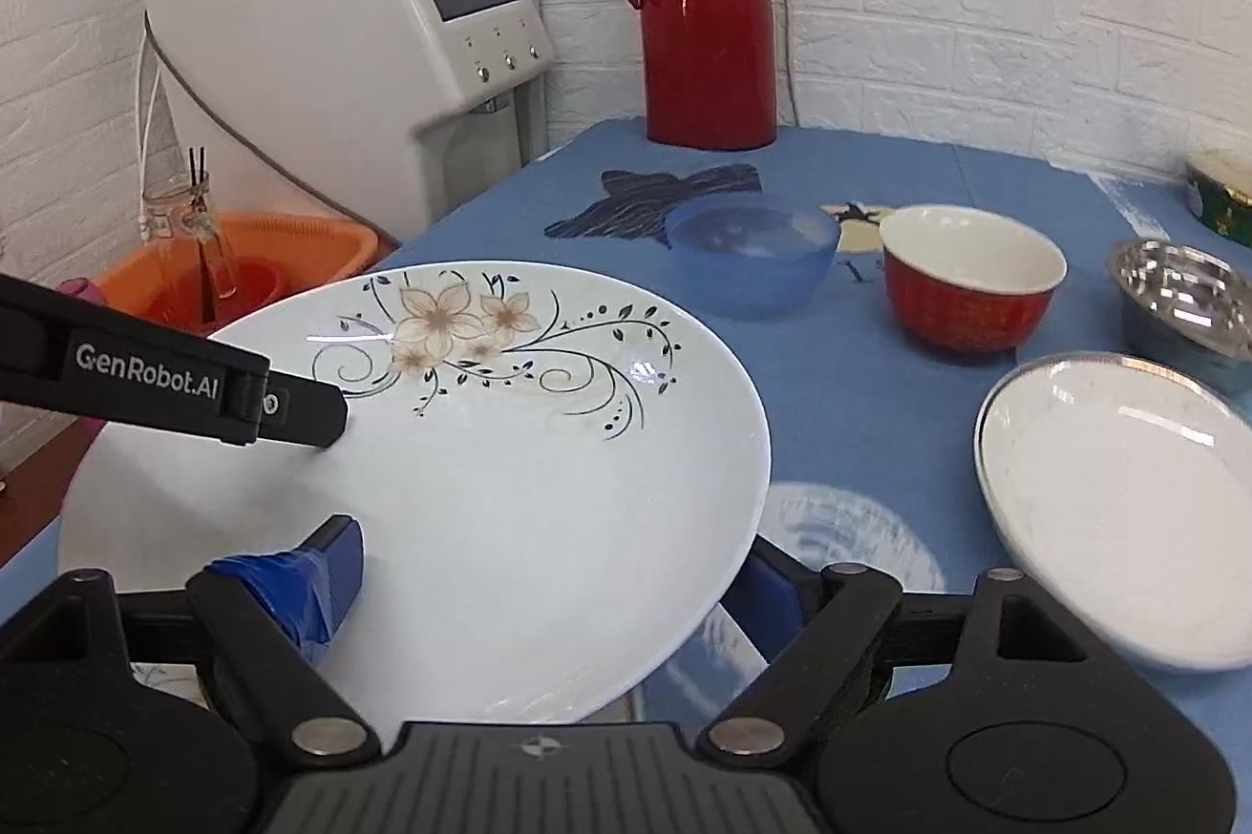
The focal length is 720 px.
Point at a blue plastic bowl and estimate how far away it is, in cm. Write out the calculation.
Location: (732, 264)
Edge pixels: (673, 255), (834, 255)
Span in pixels = 834 - 673 = 161 px
True span ≈ 8.7 cm
Depth = focal length × true span / span in pixels = 720 × 8.7 / 161 = 38.9 cm
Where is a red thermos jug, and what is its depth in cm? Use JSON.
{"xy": [706, 10], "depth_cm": 60.5}
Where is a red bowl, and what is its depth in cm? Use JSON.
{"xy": [986, 295], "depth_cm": 28.2}
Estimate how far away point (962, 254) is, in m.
0.358
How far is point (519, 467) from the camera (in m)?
0.173
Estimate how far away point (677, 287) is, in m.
0.421
